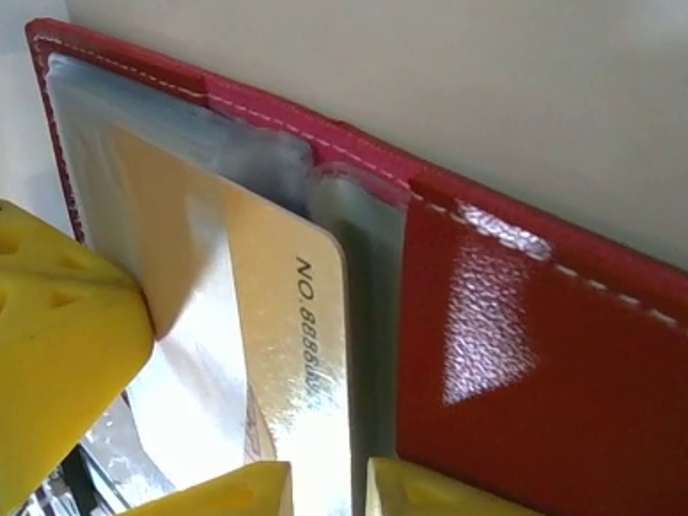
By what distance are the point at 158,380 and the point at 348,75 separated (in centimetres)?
8.7

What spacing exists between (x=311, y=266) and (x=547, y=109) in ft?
0.108

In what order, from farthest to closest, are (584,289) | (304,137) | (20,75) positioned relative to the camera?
1. (20,75)
2. (304,137)
3. (584,289)

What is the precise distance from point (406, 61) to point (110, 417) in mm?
205

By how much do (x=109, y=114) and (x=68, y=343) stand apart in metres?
0.038

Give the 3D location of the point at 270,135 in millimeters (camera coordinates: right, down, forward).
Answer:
(-9, -15, 87)

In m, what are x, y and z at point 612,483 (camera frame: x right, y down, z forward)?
(0.026, 0.022, 0.068)

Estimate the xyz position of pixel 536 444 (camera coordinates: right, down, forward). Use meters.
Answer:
(0.020, 0.019, 0.073)

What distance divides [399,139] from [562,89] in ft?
0.070

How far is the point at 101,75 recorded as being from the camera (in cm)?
11.5

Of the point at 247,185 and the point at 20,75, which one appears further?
the point at 20,75

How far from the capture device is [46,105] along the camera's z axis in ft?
0.453

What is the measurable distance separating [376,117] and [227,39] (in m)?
0.029

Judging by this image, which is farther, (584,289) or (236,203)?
(236,203)

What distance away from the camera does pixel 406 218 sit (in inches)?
2.92

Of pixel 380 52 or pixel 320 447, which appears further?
pixel 320 447

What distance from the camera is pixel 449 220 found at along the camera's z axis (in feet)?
0.229

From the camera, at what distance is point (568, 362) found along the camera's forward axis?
0.066 meters

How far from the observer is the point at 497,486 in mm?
80

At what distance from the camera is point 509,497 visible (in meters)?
0.079

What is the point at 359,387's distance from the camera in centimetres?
9.3

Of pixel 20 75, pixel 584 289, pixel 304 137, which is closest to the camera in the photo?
pixel 584 289

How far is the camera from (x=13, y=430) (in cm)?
10.9
